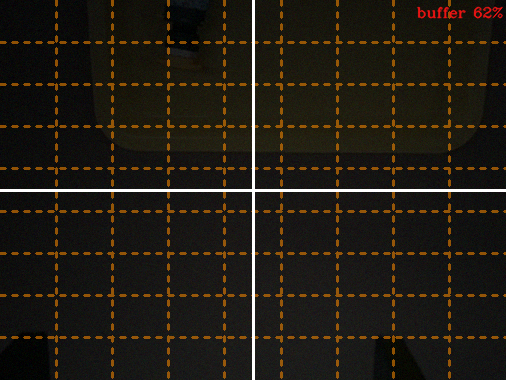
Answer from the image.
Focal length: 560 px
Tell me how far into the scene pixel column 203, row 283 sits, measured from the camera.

around 55.6 centimeters

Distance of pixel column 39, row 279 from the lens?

around 56.1 centimeters

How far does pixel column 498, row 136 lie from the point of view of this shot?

around 49.9 centimeters

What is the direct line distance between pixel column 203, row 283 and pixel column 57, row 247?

around 14.8 centimeters

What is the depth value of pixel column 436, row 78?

around 48.4 centimeters

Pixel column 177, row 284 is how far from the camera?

around 55.8 centimeters

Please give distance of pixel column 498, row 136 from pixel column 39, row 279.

around 46.2 centimeters

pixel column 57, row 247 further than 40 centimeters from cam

yes

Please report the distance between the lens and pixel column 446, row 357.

around 57.5 centimeters

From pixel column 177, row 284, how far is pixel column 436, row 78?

around 31.5 centimeters

